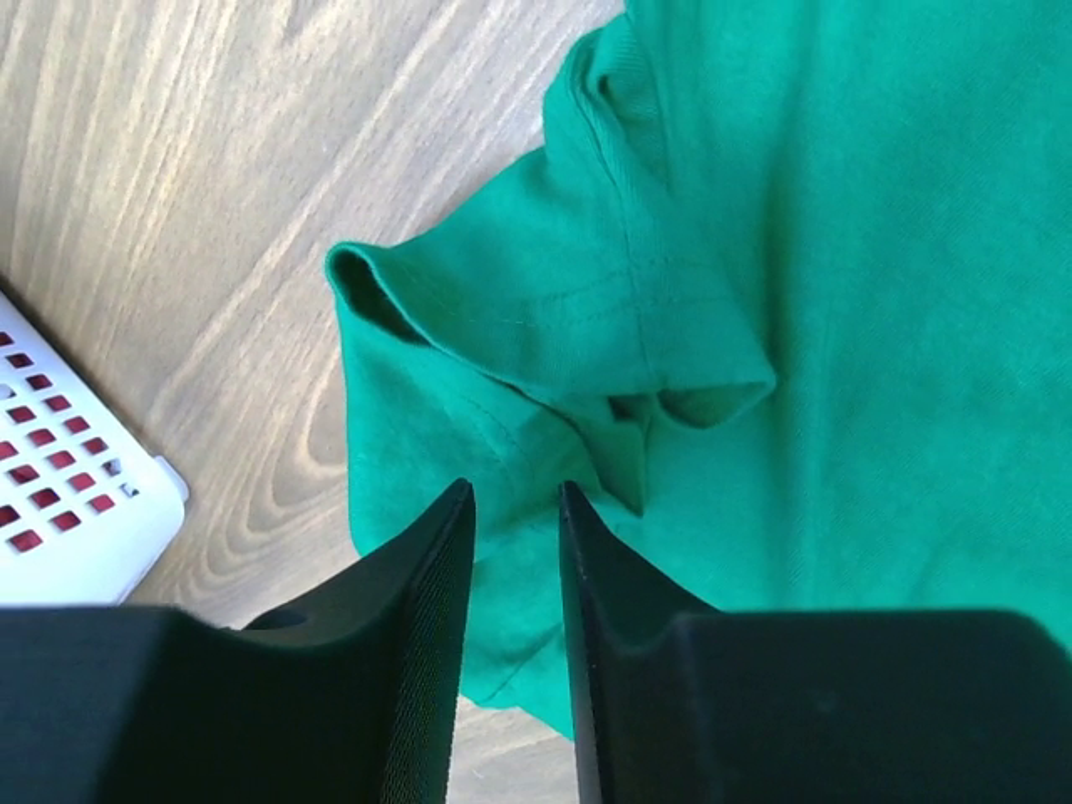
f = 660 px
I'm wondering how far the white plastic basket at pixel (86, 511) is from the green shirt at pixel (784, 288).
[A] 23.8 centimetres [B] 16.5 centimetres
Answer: [A] 23.8 centimetres
